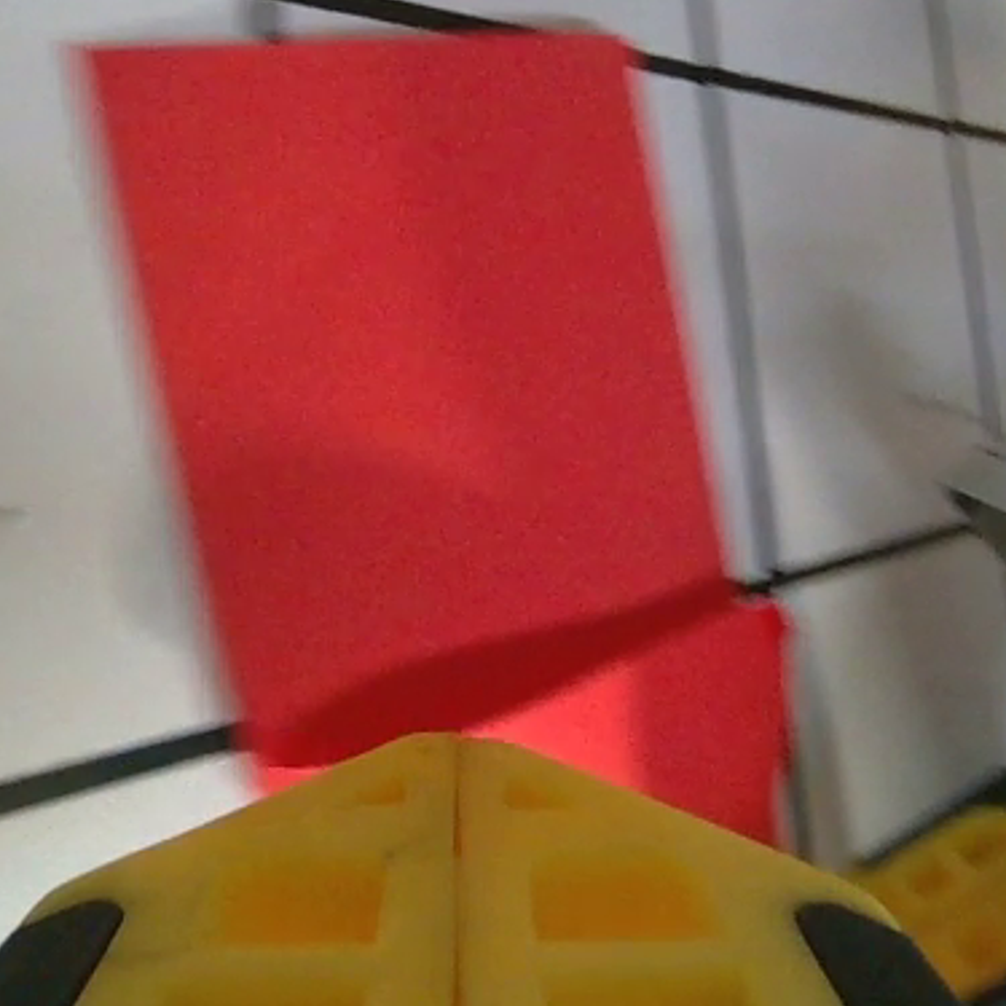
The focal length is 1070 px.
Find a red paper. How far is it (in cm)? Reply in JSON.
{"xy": [401, 277], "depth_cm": 15.7}
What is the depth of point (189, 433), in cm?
13.4
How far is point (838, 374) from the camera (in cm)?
22.5
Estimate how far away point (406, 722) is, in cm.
14.7
